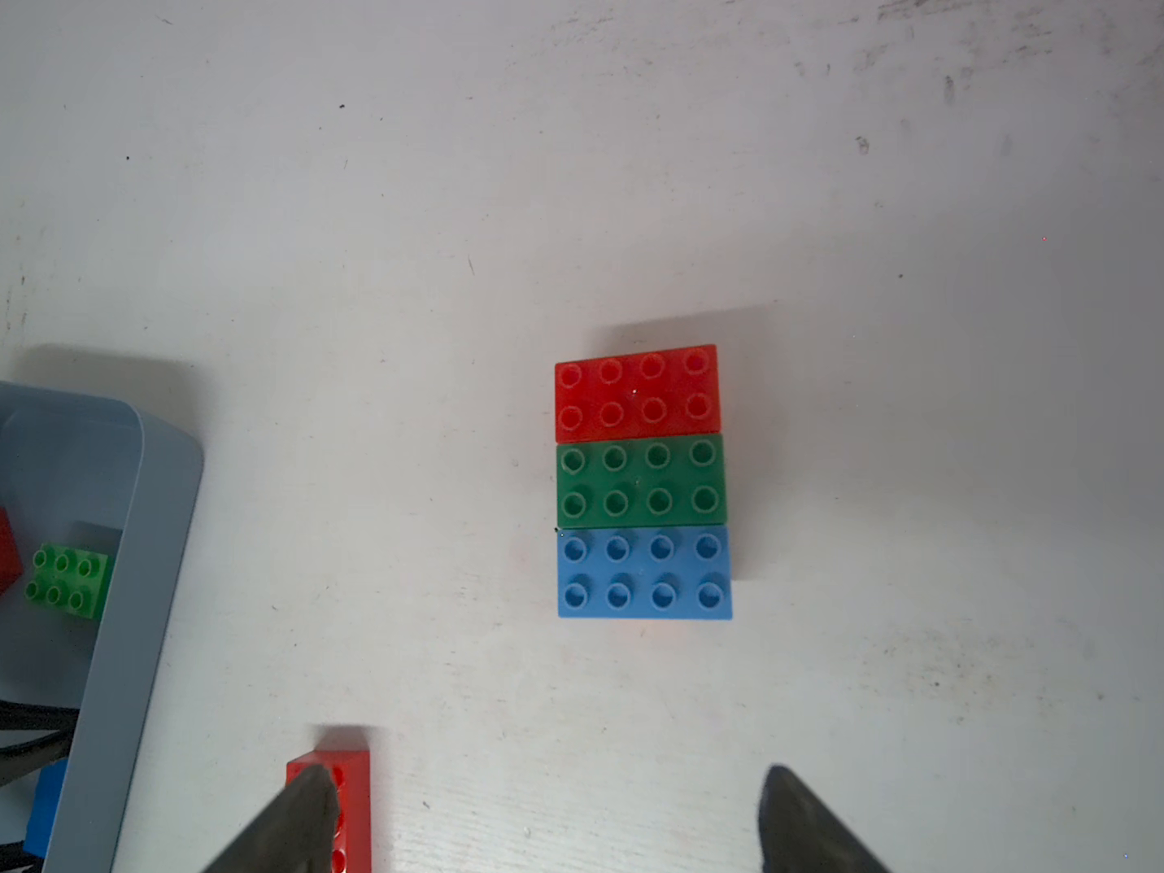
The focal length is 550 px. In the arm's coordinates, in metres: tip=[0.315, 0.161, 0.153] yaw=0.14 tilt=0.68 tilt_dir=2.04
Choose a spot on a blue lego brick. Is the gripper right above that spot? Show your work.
Blue lego brick: pixel (652, 574)
Spot straight below the gripper: (622, 674)
Offset right in the image ≈ 0.015 m
Offset up in the image ≈ 0.038 m
Image right, in the arm's axes = (cos(yaw), sin(yaw)) = (cos(0.14), sin(0.14)) = (0.990, 0.140)
Image up, in the arm's axes = (-sin(yaw), cos(yaw)) = (-0.140, 0.990)
Move = offset right × image right + offset up × image up = 0.015 × (0.990, 0.140) + 0.038 × (-0.140, 0.990) = (0.010, 0.040) m
Target = tip + move = (0.315, 0.161) + (0.010, 0.040) = (0.325, 0.201) m
Length of the move = √(0.010² + 0.040²) = 0.041 m
Lined up (within 0.02 m)? 0.041 ≥ 0.02, so no
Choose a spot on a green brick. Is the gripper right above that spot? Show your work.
Green brick: pixel (625, 482)
Spot straight below the gripper: (622, 674)
Offset right in the image ≈ 0.006 m
Offset up in the image ≈ 0.071 m
Image right, in the arm's axes = (cos(yaw), sin(yaw)) = (cos(0.14), sin(0.14)) = (0.990, 0.140)
Image up, in the arm's axes = (-sin(yaw), cos(yaw)) = (-0.140, 0.990)
Move = offset right × image right + offset up × image up = 0.006 × (0.990, 0.140) + 0.071 × (-0.140, 0.990) = (-0.004, 0.071) m
Target = tip + move = (0.315, 0.161) + (-0.004, 0.071) = (0.311, 0.232) m
Length of the move = √((-0.004)² + 0.071²) = 0.071 m
Lined up (within 0.02 m)? 0.071 ≥ 0.02, so no
